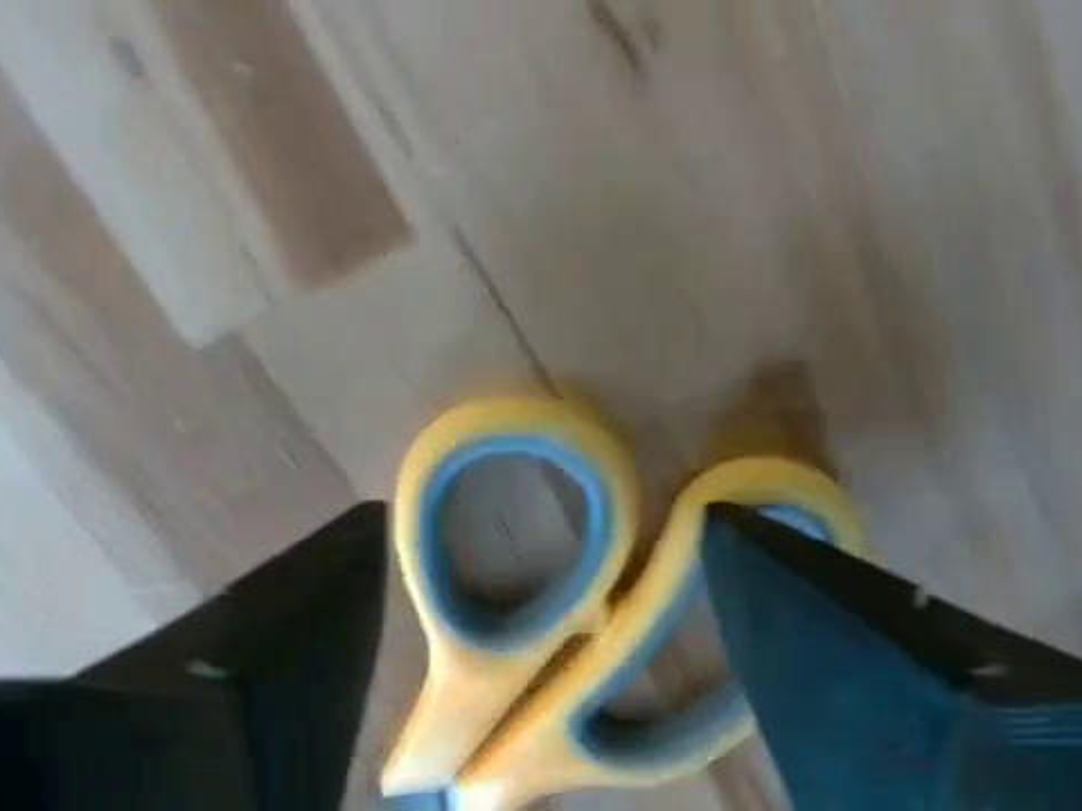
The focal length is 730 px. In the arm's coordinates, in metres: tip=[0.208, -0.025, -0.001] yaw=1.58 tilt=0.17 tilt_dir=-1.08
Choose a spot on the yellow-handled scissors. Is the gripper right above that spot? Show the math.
Yellow-handled scissors: pixel (546, 562)
Going straight down, the gripper lands at: (569, 500)
Gap right in the picture ~ -0.003 m
Gap up in the picture ~ -0.012 m
Picture right, in the arm's axes = (cos(yaw), sin(yaw)) = (cos(1.58), sin(1.58)) = (-0.009, 1.000)
Picture up, in the arm's axes = (-sin(yaw), cos(yaw)) = (-1.000, -0.009)
Move = gap right * picture right + gap up * picture up = -0.003 * (-0.009, 1.000) + (-0.012) * (-1.000, -0.009) = (0.012, -0.003) m
New position = tip + move = (0.208, -0.025) + (0.012, -0.003) = (0.220, -0.028) m
Distance to move = sqrt(0.012**2 + (-0.003)**2) = 0.012 m
Lined up (within 0.02 m)? 0.012 < 0.02, so yes
